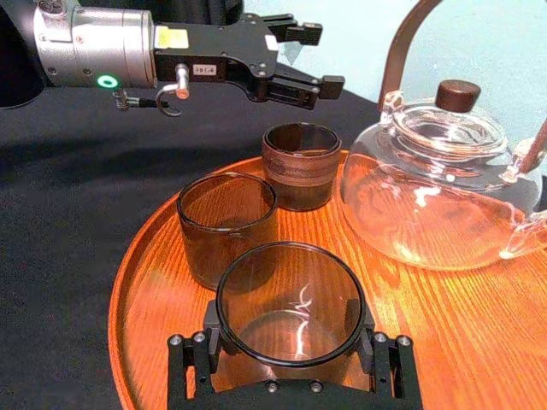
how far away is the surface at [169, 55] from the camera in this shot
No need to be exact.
26 centimeters

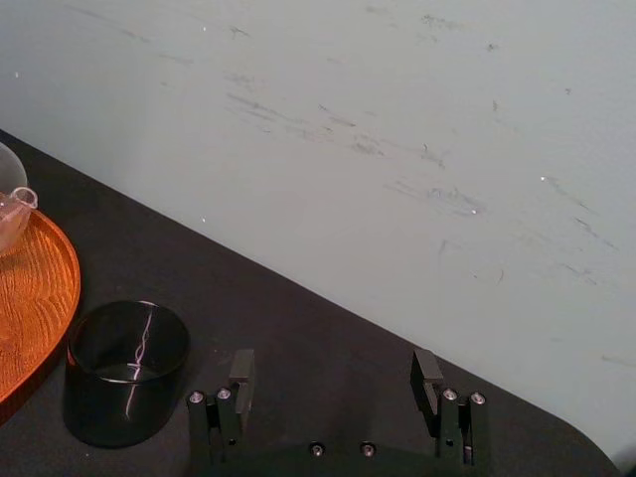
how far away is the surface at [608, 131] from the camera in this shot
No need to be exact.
31 centimeters

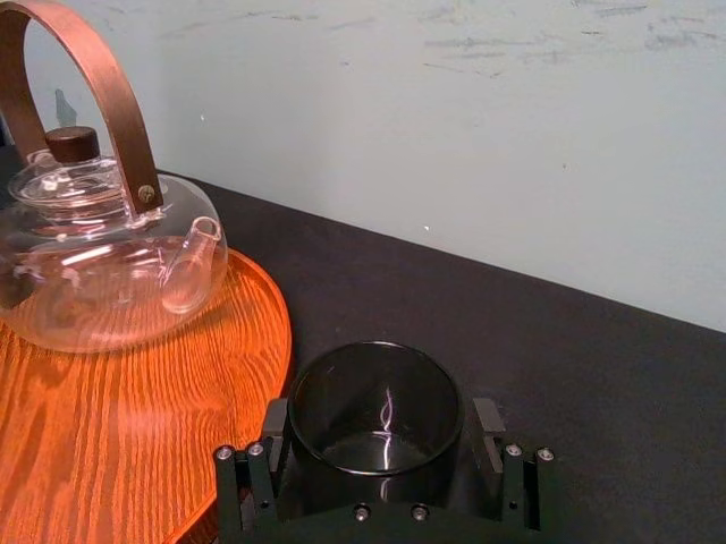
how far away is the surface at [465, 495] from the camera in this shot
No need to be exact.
19 centimeters

